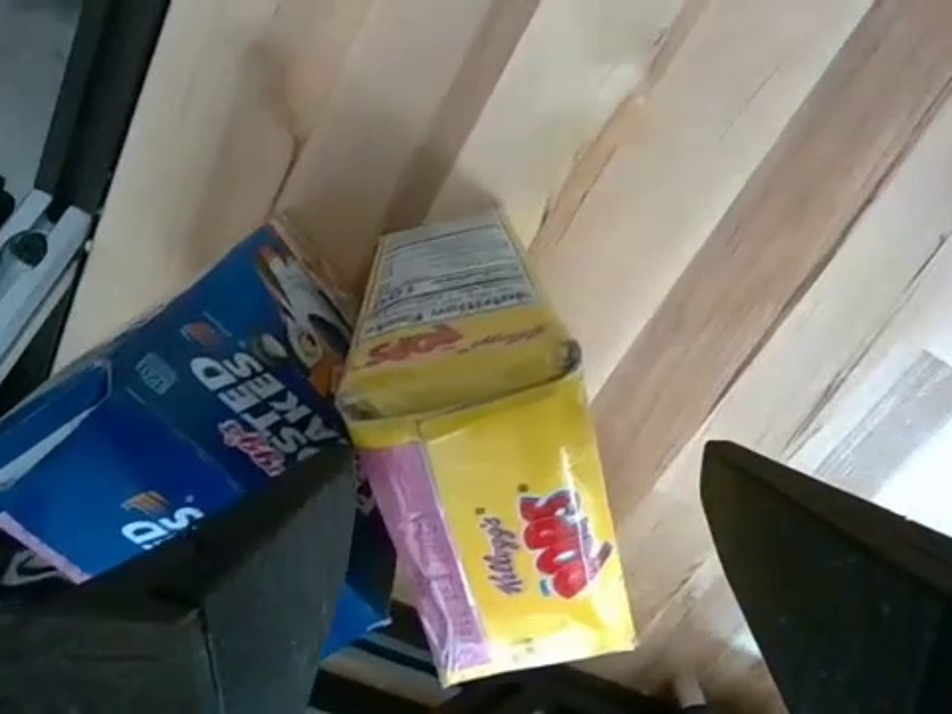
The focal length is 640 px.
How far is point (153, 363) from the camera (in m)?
0.111
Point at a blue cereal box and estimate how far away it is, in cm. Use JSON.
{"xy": [181, 417], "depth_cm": 10.7}
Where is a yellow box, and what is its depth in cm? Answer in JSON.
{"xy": [465, 407], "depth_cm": 10.1}
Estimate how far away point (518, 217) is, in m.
0.212
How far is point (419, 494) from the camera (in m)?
0.105
